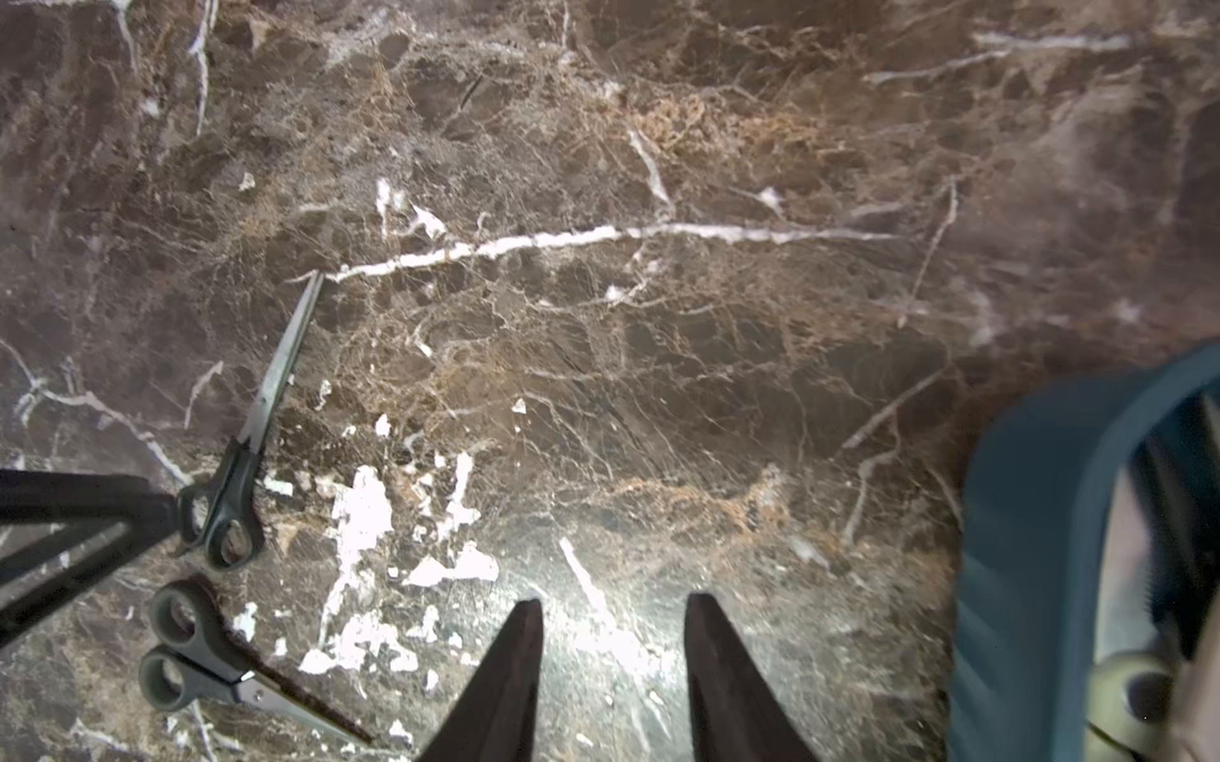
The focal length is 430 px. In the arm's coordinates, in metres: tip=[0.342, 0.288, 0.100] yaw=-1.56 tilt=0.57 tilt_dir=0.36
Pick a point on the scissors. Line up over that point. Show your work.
Scissors: at (213, 506)
Spot straight below the gripper: (651, 526)
Gap right in the image ≈ -0.223 m
Gap up in the image ≈ -0.001 m
Image right, in the arm's axes = (cos(yaw), sin(yaw)) = (cos(-1.56), sin(-1.56)) = (0.011, -1.000)
Image up, in the arm's axes = (-sin(yaw), cos(yaw)) = (1.000, 0.011)
Move = gap right × image right + gap up × image up = -0.223 × (0.011, -1.000) + (-0.001) × (1.000, 0.011) = (-0.003, 0.223) m
Goal = tip + move = (0.342, 0.288) + (-0.003, 0.223) = (0.339, 0.511) m
Distance to move = √((-0.003)² + 0.223²) = 0.223 m
Lined up to begin with (within 0.02 m)? 0.223 ≥ 0.02, so no
